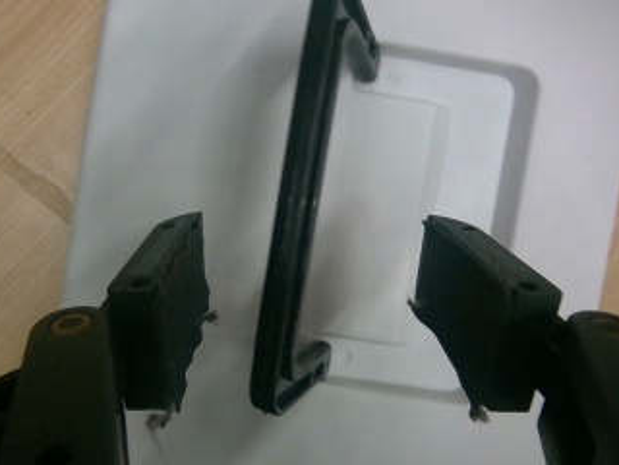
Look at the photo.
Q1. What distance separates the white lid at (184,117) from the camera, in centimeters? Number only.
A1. 14.9

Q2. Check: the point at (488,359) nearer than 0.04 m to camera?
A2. No

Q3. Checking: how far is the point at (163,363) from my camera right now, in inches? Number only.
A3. 2.9

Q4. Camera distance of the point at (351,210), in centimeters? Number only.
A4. 15.0

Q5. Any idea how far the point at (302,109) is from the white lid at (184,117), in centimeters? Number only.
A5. 6.9

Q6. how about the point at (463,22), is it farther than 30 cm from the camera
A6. No

